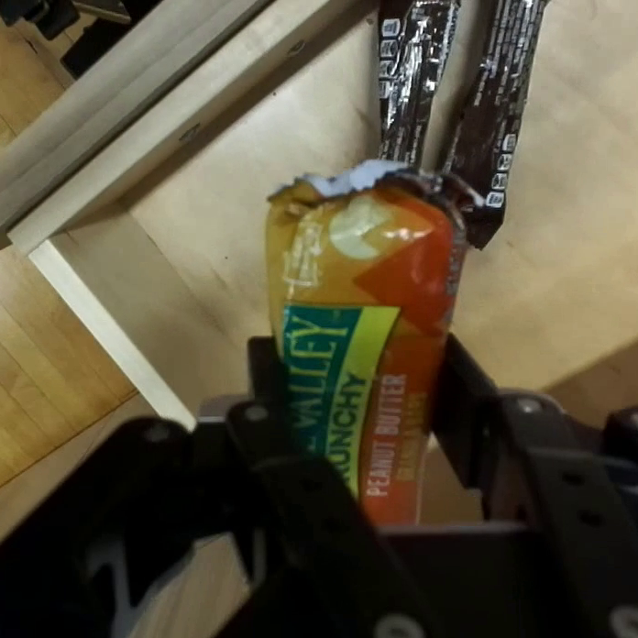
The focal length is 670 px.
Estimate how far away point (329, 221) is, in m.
0.136
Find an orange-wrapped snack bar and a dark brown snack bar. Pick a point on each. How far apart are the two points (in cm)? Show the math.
Orange-wrapped snack bar: pixel (366, 232), depth ≈ 13.4 cm
Dark brown snack bar: pixel (479, 156), depth ≈ 29.4 cm
Gap across the image ≈ 9.7 cm
Depth gap = 29.4 - 13.4 = 16.0 cm
Total distance = √(gap across the image² + depth gap²) = √(9.7² + 16.0²) = 18.7 cm
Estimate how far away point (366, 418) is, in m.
0.151
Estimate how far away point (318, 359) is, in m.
0.146
